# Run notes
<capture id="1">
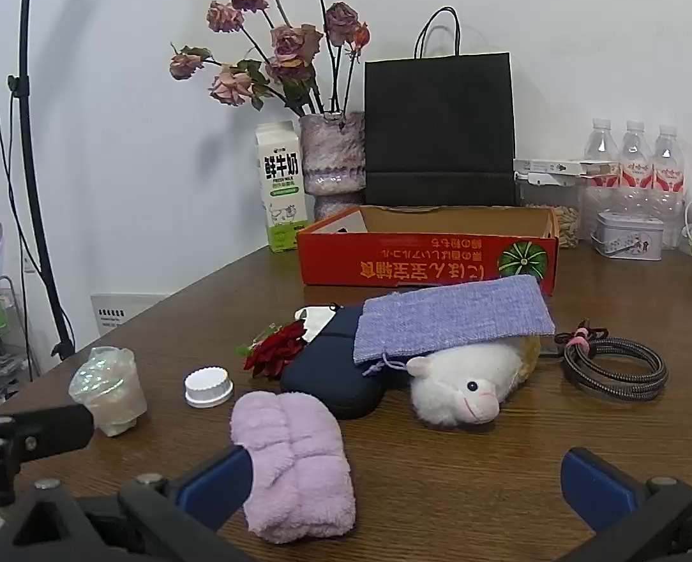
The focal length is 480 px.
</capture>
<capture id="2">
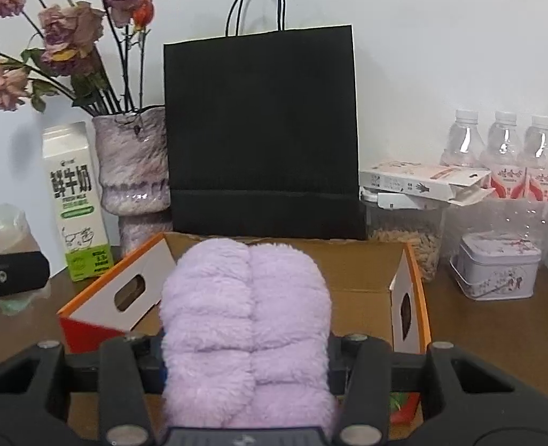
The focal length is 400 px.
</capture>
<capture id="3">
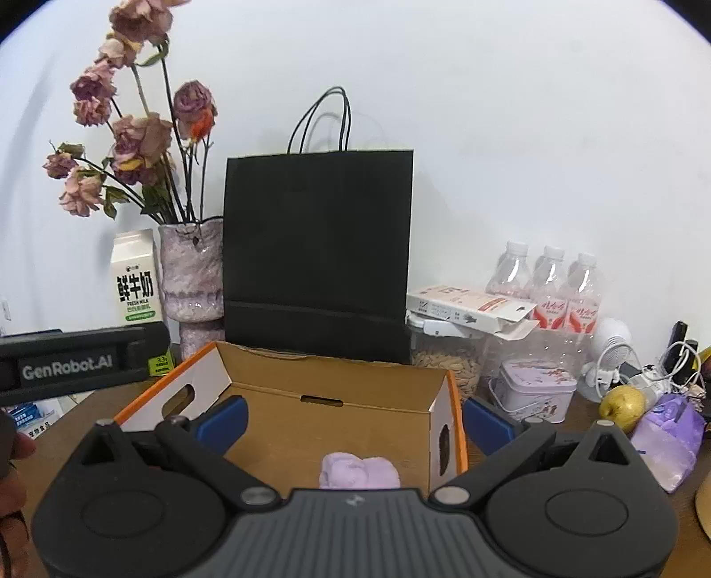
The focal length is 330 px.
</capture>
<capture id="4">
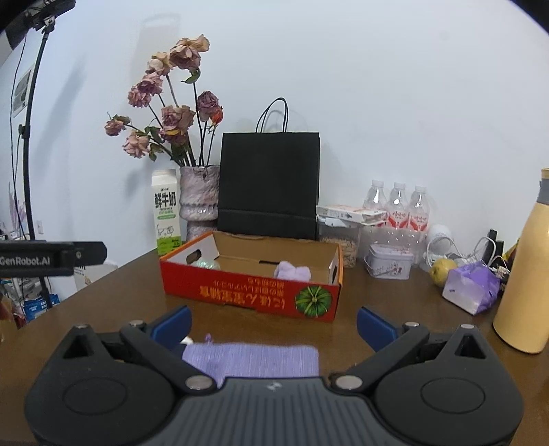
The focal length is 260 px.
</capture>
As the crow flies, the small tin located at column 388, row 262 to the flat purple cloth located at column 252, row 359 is 440 millimeters.
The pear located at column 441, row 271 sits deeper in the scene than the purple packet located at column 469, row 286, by 91 millimeters.
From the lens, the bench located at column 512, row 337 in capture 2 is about 369 millimeters away.
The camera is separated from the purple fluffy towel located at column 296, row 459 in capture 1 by 221 millimeters.
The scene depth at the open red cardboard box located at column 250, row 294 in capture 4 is 415 millimeters.
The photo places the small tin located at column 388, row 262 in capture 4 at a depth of 556 millimeters.
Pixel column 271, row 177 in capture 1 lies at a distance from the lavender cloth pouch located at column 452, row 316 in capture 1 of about 563 millimeters.
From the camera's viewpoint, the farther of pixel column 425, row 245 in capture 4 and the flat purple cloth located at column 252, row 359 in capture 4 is pixel column 425, row 245 in capture 4.
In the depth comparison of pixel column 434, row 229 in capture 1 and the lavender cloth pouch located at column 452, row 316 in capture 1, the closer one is the lavender cloth pouch located at column 452, row 316 in capture 1.
